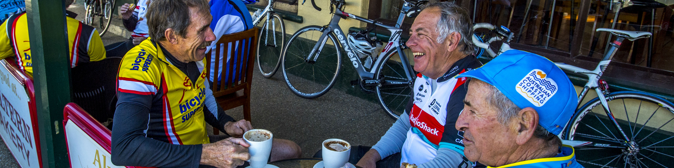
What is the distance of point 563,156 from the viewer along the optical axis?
4.31 feet

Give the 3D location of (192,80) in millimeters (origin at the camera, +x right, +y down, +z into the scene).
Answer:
(-642, -15, 1932)

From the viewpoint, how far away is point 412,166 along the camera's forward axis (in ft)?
4.97

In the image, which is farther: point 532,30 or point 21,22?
point 532,30

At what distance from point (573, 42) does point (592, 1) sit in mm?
361

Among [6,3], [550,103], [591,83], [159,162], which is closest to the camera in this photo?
[550,103]

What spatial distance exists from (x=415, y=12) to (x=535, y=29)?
1.22 m

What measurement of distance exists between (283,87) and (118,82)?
136 inches

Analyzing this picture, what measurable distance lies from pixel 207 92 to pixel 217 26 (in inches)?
43.3

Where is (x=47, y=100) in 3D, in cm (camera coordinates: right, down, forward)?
(-132, 8, 198)

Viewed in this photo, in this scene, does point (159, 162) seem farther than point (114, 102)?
No

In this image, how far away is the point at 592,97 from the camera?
129 inches

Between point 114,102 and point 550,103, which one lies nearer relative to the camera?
point 550,103

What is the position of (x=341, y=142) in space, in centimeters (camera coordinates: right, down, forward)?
(1, 20, 152)

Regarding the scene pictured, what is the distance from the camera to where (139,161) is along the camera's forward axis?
1.47 meters

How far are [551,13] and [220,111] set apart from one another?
319 cm

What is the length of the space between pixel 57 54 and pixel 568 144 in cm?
321

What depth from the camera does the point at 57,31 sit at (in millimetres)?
1917

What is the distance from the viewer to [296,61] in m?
5.11

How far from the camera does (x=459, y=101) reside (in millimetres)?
1707

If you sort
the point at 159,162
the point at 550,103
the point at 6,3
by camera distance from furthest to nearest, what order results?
the point at 6,3 → the point at 159,162 → the point at 550,103

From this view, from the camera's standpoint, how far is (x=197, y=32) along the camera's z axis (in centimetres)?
179

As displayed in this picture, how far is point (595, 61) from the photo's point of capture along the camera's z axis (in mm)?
3699
